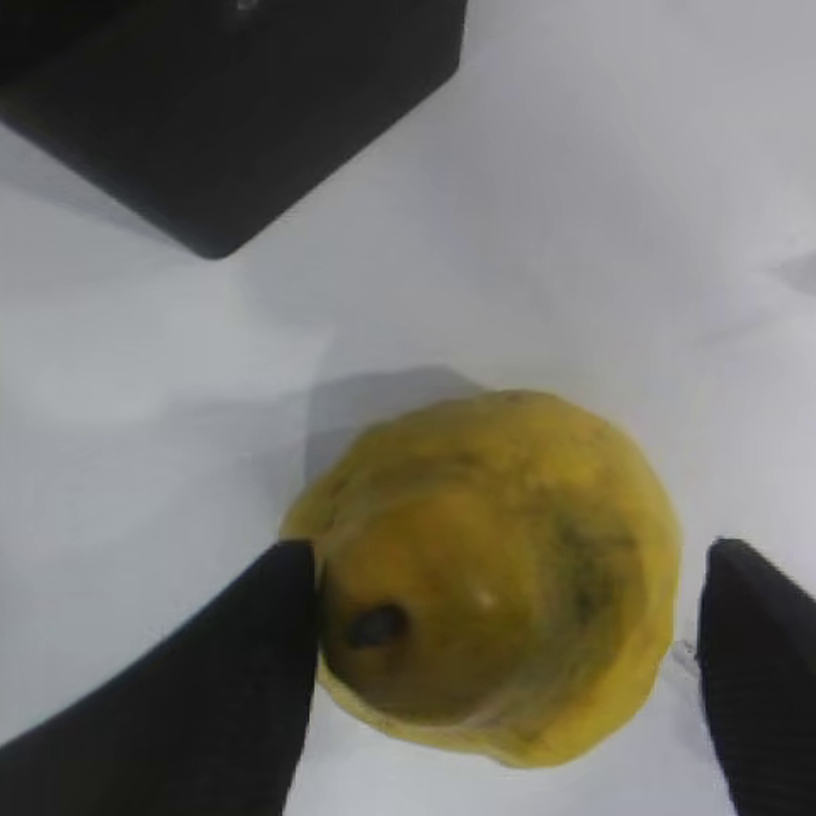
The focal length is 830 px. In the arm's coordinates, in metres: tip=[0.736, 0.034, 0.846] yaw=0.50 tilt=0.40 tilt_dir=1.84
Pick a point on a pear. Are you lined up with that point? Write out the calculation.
Pear: at (495, 577)
Spot straight below the gripper: (510, 600)
Error right in the image: about -0.003 m
Error up in the image: about 0.006 m
Image right, in the arm's axes = (cos(yaw), sin(yaw)) = (cos(0.50), sin(0.50)) = (0.878, 0.479)
Image up, in the arm's axes = (-sin(yaw), cos(yaw)) = (-0.479, 0.878)
Move = error right * image right + error up * image up = -0.003 * (0.878, 0.479) + 0.006 * (-0.479, 0.878) = (-0.006, 0.004) m
New position = tip + move = (0.736, 0.034) + (-0.006, 0.004) = (0.730, 0.038) m
Length of the move = sqrt((-0.006)^2 + 0.004^2) = 0.007 m
Lined up (within 0.02 m)? 0.007 < 0.02, so yes
